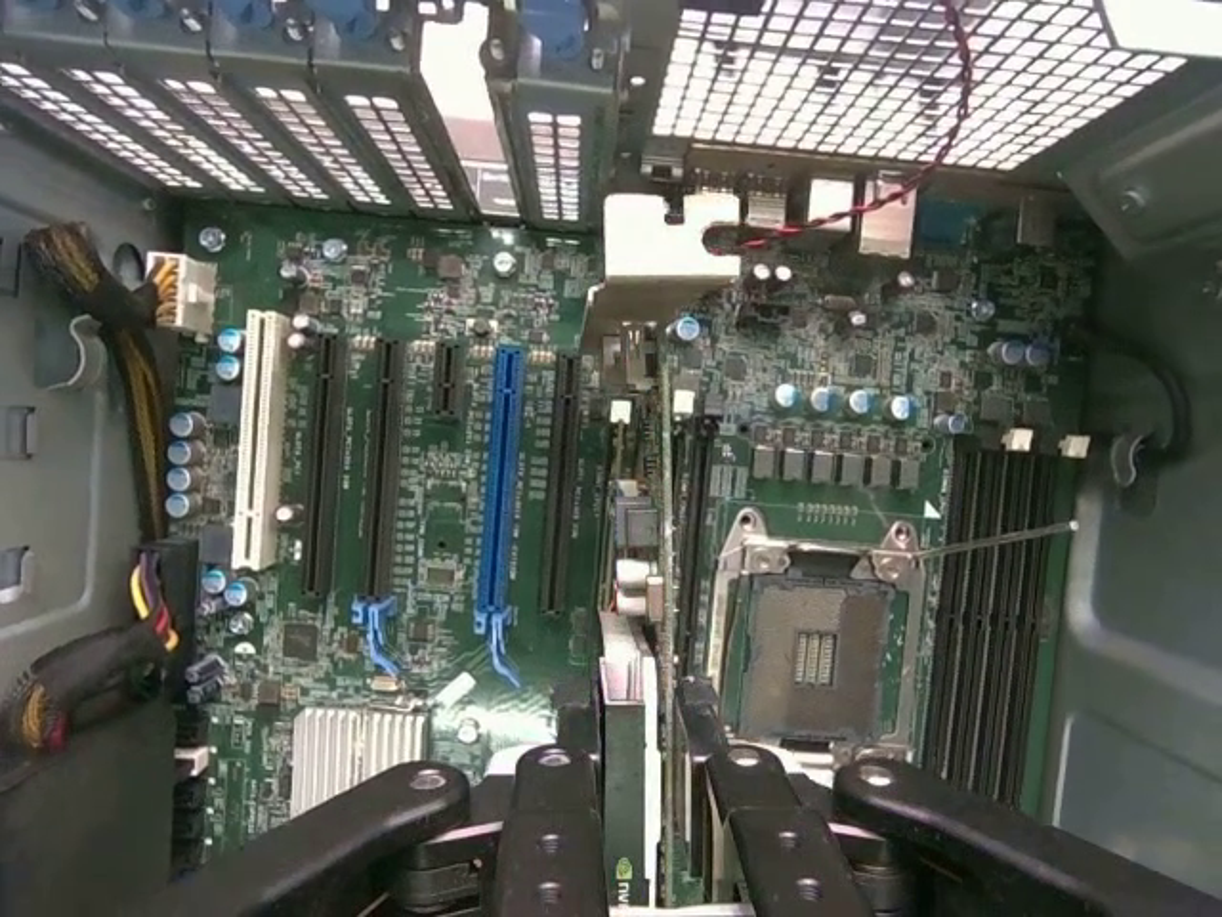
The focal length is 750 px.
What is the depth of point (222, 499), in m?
0.261
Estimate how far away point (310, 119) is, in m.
0.180
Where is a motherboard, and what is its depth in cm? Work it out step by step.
Position in the image: (430, 495)
Endpoints: (176, 530), (949, 536)
Size in the image = √((949 − 176)² + (536 − 530)²) = 773 px
True size ≈ 27.5 cm
Distance from the camera = focal length × true size / size in the image = 750 × 27.5 / 773 = 26.7 cm
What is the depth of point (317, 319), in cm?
26.0
